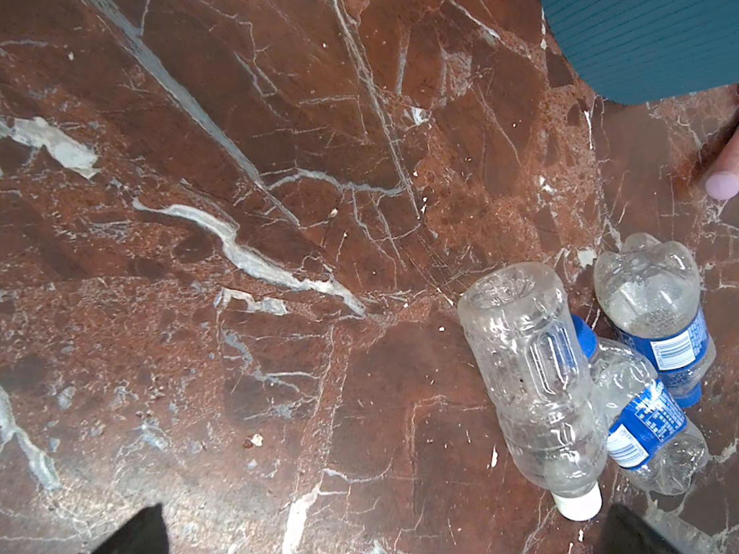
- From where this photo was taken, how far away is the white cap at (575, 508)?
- 29.3 cm.
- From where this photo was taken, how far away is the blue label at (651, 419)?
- 32.0 cm.
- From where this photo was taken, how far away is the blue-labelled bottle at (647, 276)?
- 29.5 cm.
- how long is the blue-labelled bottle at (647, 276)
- 11.0 cm.
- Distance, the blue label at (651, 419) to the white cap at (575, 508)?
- 8.4 cm.
